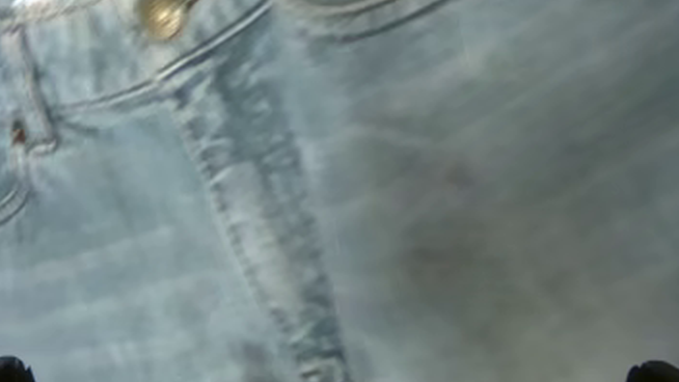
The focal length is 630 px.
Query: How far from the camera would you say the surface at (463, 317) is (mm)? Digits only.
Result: 225
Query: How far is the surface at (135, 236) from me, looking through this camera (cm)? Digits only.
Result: 26.3
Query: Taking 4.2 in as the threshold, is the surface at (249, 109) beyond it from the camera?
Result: Yes.
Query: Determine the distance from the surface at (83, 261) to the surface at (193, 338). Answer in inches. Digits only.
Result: 2.4
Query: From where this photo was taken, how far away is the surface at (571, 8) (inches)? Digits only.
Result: 7.5
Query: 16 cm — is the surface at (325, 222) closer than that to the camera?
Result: No.
